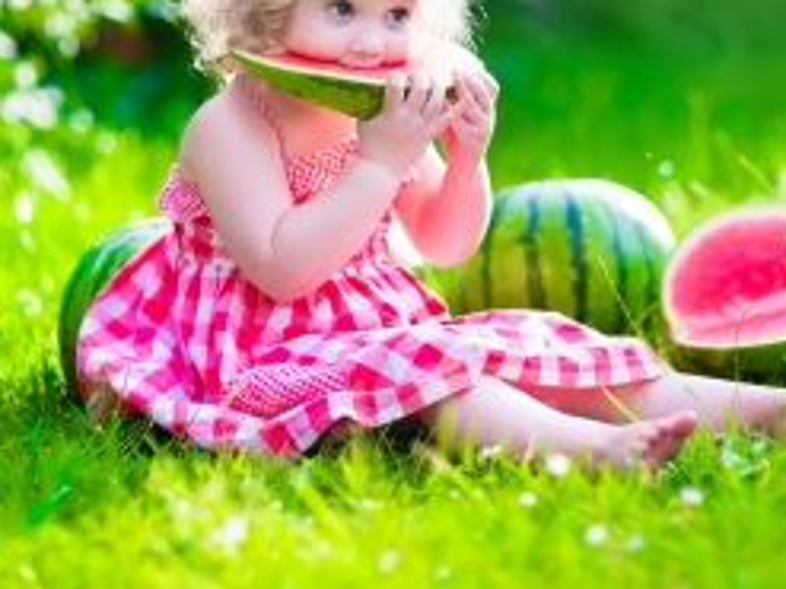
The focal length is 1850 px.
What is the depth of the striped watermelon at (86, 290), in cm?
388.7
